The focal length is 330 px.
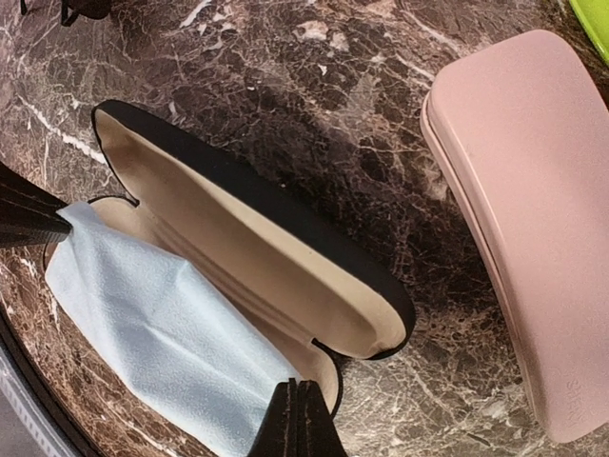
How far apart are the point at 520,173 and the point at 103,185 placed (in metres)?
0.209

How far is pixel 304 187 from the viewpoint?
0.141 meters

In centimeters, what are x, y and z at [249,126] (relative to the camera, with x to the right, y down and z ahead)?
(-2.1, -4.8, 14.6)

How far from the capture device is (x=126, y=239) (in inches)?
4.29

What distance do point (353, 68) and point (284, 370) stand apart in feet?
0.414

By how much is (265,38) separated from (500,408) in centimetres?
21.5

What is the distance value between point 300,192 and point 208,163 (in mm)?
53

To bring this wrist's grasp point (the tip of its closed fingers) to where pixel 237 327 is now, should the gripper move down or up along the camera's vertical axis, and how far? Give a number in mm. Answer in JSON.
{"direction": "up", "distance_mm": 18}

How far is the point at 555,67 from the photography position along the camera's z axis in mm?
82

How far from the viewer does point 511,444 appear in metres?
0.117

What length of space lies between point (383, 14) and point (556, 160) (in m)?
0.100

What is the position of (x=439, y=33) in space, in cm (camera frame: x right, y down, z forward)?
(6.5, -8.9, 12.0)

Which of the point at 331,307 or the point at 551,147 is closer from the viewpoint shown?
the point at 551,147

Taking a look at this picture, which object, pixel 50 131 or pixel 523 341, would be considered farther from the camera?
pixel 50 131

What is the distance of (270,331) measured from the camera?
13.7cm

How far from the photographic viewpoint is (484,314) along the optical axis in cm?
12.2

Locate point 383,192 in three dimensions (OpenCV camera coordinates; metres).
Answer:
(0.037, -0.015, 0.132)

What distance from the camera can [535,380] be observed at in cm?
9.3

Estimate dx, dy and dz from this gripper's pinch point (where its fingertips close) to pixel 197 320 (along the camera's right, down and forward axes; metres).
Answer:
(-0.036, -0.019, 0.018)

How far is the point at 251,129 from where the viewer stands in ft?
0.479

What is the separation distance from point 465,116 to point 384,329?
0.076m

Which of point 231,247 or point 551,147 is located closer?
point 551,147

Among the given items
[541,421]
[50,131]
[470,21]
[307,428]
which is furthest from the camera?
[50,131]

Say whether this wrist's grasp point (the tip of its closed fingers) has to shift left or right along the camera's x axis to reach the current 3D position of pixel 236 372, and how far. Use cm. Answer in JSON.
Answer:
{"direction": "left", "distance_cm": 2.2}

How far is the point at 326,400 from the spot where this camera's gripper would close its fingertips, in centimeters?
3.8

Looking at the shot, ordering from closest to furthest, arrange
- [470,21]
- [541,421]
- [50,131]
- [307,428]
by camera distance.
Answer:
1. [307,428]
2. [541,421]
3. [470,21]
4. [50,131]

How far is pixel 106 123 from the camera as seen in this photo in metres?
0.119
